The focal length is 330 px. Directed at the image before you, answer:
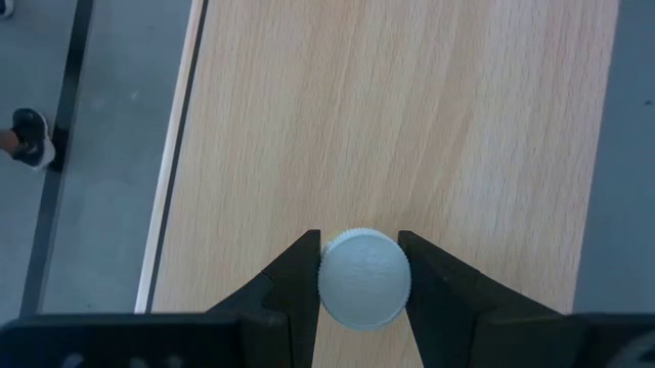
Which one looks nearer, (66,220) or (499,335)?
(499,335)

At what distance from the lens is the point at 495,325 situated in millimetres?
54

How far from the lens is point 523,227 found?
14.4 centimetres

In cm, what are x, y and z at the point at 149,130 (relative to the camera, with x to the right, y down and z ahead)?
(-61.4, -19.6, 112.1)

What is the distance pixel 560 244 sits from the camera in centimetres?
14.1

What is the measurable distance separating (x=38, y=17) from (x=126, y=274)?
102.4cm

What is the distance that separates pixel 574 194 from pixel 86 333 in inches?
6.65

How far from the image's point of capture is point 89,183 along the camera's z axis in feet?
3.782

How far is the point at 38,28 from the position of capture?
123.0 cm

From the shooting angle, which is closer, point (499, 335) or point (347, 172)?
point (499, 335)

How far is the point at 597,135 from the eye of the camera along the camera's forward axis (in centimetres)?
14.1

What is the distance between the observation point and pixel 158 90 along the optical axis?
1126mm

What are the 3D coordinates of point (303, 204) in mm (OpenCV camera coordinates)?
(-13, 8, 162)

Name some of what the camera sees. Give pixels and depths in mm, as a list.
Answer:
- shelf (409, 123): 155 mm
- white-capped medicine bottle (363, 278): 87 mm

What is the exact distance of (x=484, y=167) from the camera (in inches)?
5.83

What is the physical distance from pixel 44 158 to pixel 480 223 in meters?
1.440

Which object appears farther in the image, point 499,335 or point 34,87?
point 34,87

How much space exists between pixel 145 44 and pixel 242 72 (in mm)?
1227
